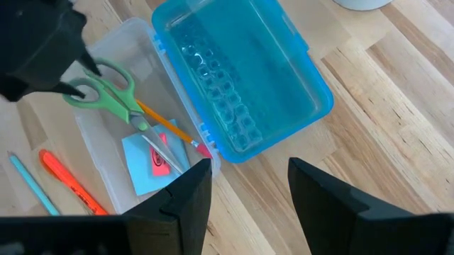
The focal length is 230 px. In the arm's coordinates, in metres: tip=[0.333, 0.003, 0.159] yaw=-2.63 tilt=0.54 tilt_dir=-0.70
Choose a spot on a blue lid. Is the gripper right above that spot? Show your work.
Blue lid: pixel (241, 71)
Going straight down, the gripper lands at: (269, 163)
Error right in the image ≈ -0.033 m
Error up in the image ≈ 0.117 m
Image right, in the arm's axes = (cos(yaw), sin(yaw)) = (cos(-2.63), sin(-2.63)) = (-0.872, -0.490)
Image up, in the arm's axes = (-sin(yaw), cos(yaw)) = (0.490, -0.872)
Move = error right × image right + error up × image up = -0.033 × (-0.872, -0.490) + 0.117 × (0.490, -0.872) = (0.086, -0.086) m
New position = tip + move = (0.333, 0.003) + (0.086, -0.086) = (0.419, -0.083) m
Distance to move = √(0.086² + (-0.086)²) = 0.122 m
Lined up (within 0.02 m)? 0.122 ≥ 0.02, so no
